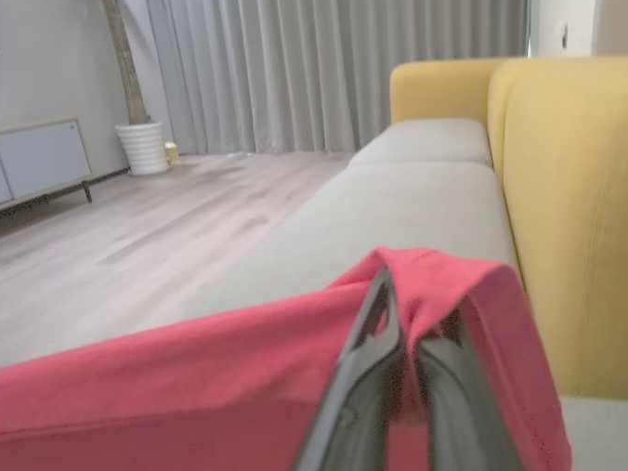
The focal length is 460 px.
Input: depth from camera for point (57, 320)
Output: Approximately 160.1 cm
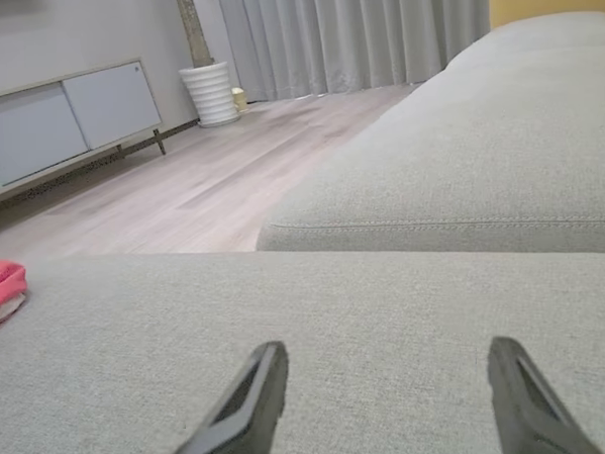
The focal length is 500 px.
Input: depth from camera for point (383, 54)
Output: Approximately 377.3 cm
